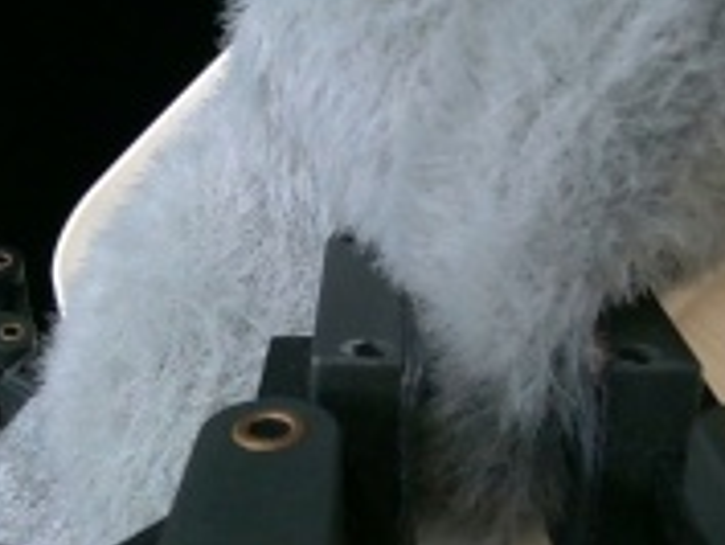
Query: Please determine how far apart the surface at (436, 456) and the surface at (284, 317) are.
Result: Approximately 3 cm.
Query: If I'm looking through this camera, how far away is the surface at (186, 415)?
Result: It's roughly 11 cm from the lens.
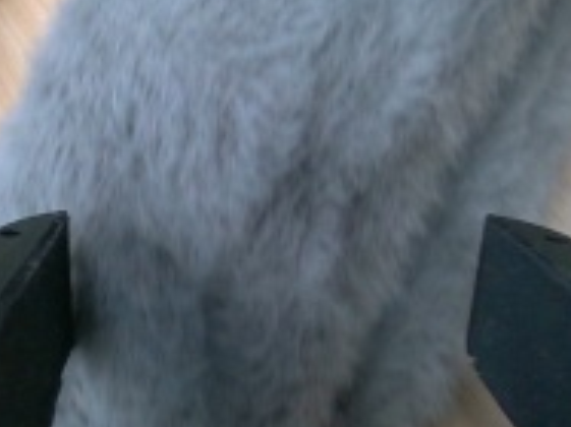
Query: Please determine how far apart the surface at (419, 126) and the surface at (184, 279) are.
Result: Approximately 5 cm.
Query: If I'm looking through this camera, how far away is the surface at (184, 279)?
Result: It's roughly 12 cm from the lens.
